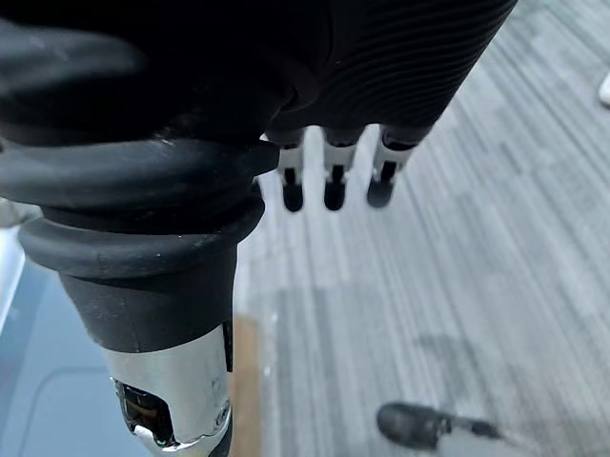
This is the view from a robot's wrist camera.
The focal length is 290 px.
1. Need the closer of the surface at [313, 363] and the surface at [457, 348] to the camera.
That's the surface at [457, 348].
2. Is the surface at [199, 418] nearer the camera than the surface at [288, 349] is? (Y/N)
Y.
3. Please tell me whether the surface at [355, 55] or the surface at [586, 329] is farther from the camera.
I think the surface at [586, 329].
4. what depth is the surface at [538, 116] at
It's roughly 663 mm from the lens.
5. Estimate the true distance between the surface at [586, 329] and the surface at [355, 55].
About 650 mm.
